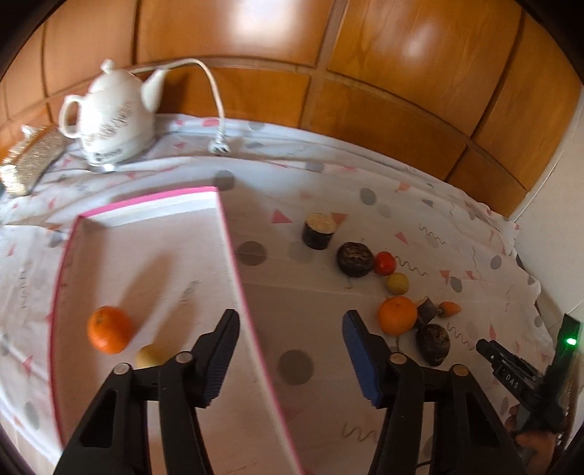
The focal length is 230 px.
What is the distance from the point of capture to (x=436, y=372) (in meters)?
0.065

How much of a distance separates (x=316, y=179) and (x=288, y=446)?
12.52 inches

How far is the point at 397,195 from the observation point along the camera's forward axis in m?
0.348

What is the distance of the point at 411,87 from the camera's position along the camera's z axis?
0.965ft

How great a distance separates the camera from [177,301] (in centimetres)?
17.9

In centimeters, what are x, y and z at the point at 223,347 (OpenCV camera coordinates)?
(-2.8, 3.9, 8.5)

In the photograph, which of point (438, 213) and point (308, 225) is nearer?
point (308, 225)

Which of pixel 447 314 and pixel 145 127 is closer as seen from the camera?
pixel 447 314

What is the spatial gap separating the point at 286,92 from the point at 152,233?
0.337 metres

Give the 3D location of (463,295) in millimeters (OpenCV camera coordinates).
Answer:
(270, 63, 270)

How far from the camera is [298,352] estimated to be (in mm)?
179

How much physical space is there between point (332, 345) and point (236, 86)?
1.450ft

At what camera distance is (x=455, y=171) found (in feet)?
1.397

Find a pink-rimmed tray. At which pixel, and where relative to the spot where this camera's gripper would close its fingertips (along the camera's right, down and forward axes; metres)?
(204, 259), offset (-0.084, -0.030, 0.079)

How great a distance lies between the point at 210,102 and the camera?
1.137ft

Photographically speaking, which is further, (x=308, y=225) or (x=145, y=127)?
(x=145, y=127)

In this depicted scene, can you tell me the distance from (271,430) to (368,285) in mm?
181

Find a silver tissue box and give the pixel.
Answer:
(31, 161)

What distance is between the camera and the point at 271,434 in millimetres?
129

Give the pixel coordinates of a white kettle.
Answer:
[110, 117]

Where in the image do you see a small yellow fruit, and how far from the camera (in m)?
(150, 356), 0.126 m

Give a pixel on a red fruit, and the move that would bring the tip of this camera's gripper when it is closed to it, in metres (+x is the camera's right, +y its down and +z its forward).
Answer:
(384,262), offset (0.110, -0.026, 0.115)
